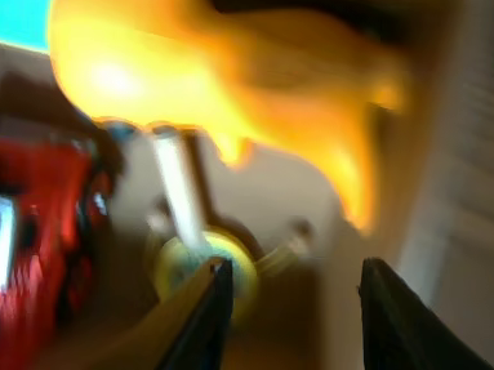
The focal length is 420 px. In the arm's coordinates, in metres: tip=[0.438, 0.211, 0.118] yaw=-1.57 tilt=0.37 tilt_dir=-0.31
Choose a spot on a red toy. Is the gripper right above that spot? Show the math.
Red toy: at (47, 170)
Spot straight below the gripper: (266, 184)
Error right in the picture ≈ -0.089 m
Error up in the picture ≈ 0.014 m
Picture right, in the arm's axes = (cos(yaw), sin(yaw)) = (cos(-1.57), sin(-1.57)) = (0.001, -1.000)
Picture up, in the arm's axes = (-sin(yaw), cos(yaw)) = (1.000, 0.001)
Move = error right × picture right + error up × picture up = -0.089 × (0.001, -1.000) + 0.014 × (1.000, 0.001) = (0.014, 0.089) m
Goal = tip + move = (0.438, 0.211) + (0.014, 0.089) = (0.452, 0.300) m
Length of the move = √(0.014² + 0.089²) = 0.090 m
Lined up (within 0.02 m)? 0.090 ≥ 0.02, so no
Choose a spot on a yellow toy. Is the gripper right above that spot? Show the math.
Yellow toy: at (265, 77)
Spot straight below the gripper: (266, 184)
Error right in the picture ≈ -0.004 m
Error up in the picture ≈ 0.051 m
Picture right, in the arm's axes = (cos(yaw), sin(yaw)) = (cos(-1.57), sin(-1.57)) = (0.001, -1.000)
Picture up, in the arm's axes = (-sin(yaw), cos(yaw)) = (1.000, 0.001)
Move = error right × picture right + error up × picture up = -0.004 × (0.001, -1.000) + 0.051 × (1.000, 0.001) = (0.051, 0.004) m
Goal = tip + move = (0.438, 0.211) + (0.051, 0.004) = (0.489, 0.215) m
Length of the move = √(0.051² + 0.004²) = 0.051 m
Lined up (within 0.02 m)? 0.051 ≥ 0.02, so no
